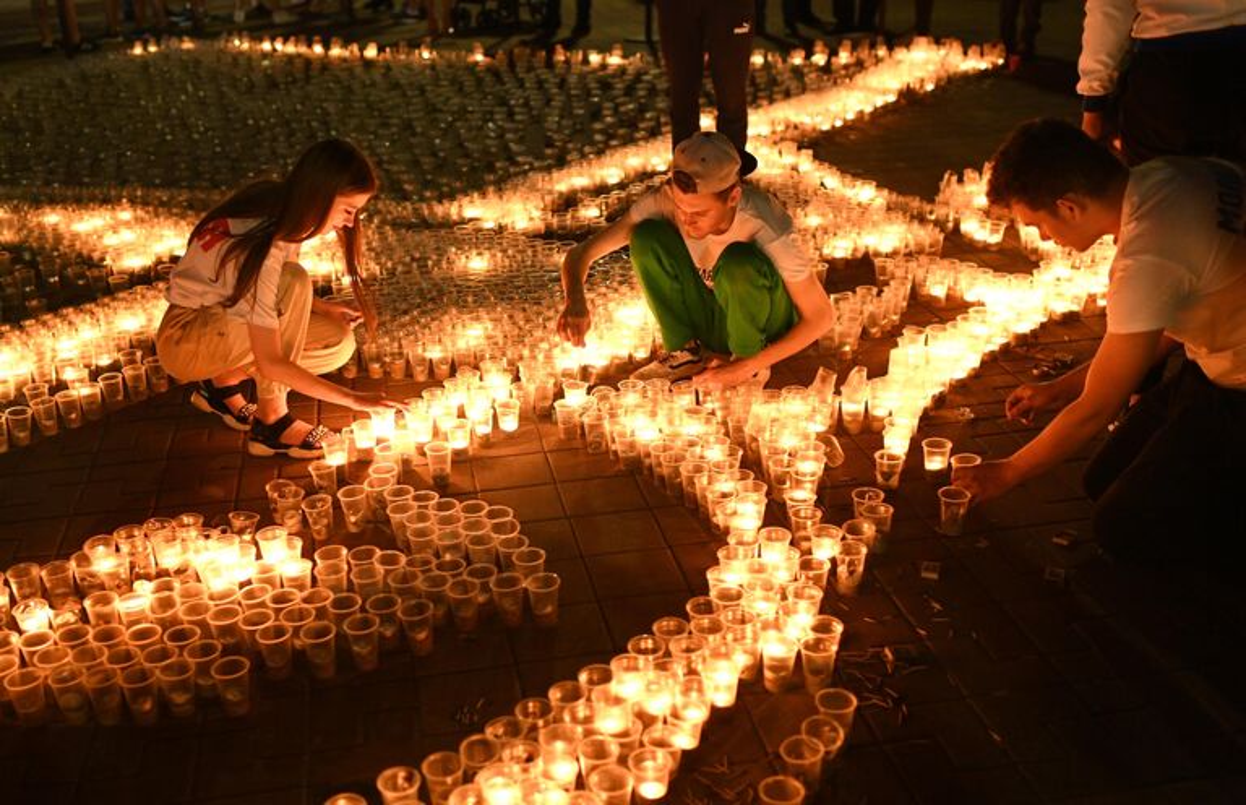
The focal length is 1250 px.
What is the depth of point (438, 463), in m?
4.980
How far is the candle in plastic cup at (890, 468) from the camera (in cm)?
481.6
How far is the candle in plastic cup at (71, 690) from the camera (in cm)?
362.5
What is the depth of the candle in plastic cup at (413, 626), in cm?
390.8
